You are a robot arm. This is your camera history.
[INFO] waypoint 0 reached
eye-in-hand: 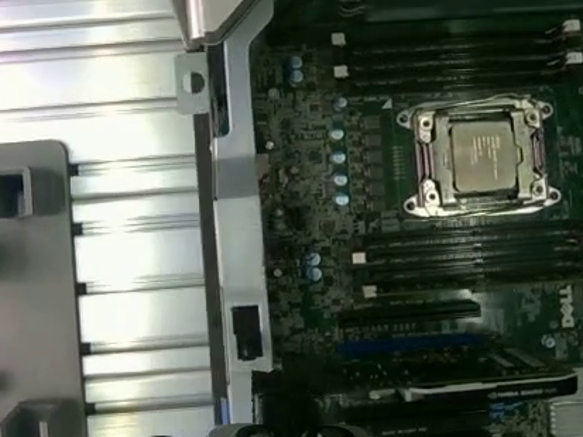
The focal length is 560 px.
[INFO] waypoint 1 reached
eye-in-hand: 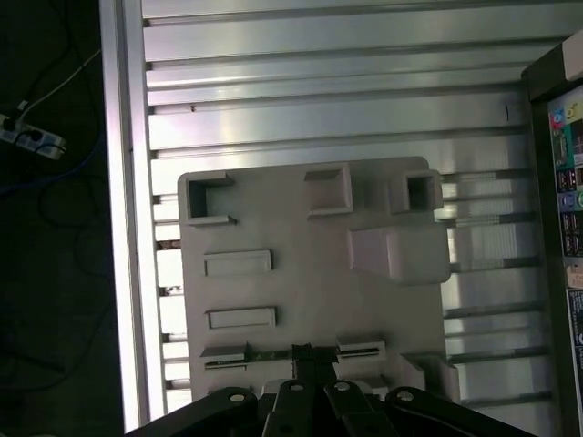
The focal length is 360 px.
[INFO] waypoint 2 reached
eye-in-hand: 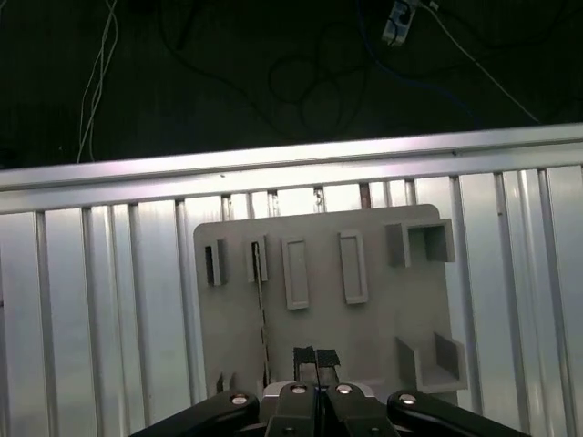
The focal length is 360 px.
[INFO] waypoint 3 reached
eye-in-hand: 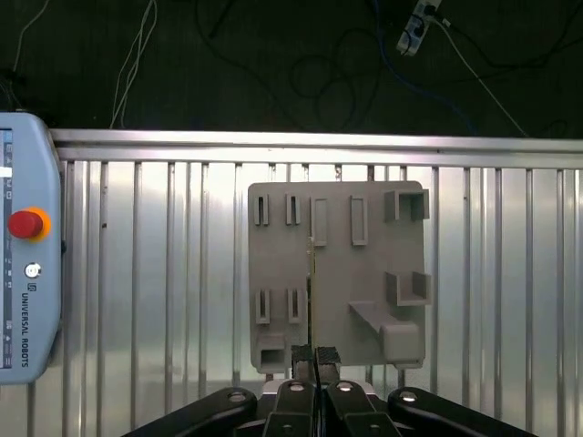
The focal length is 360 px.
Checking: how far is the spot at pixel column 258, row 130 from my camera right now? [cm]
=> Maybe 126.2 cm.
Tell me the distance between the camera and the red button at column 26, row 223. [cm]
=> I'd say 36.9 cm.
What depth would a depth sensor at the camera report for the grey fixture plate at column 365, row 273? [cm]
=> Approximately 42.5 cm.
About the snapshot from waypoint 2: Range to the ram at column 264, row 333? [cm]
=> 29.5 cm or so.
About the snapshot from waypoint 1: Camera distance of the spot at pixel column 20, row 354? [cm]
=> Roughly 110.2 cm.
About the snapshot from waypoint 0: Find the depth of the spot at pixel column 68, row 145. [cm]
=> It's roughly 36.0 cm from the lens.
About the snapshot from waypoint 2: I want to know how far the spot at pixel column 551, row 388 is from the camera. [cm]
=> 30.8 cm from the camera.
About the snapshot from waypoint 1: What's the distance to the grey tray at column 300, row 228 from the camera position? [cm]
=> The camera is 30.5 cm from the grey tray at column 300, row 228.
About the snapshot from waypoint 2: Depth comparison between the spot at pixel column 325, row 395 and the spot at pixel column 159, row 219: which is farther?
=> That's the spot at pixel column 159, row 219.
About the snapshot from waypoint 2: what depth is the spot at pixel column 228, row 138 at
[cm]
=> 114.4 cm or so.
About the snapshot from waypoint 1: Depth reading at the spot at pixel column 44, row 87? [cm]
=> Around 113.6 cm.
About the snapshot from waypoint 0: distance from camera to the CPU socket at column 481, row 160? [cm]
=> Maybe 36.1 cm.
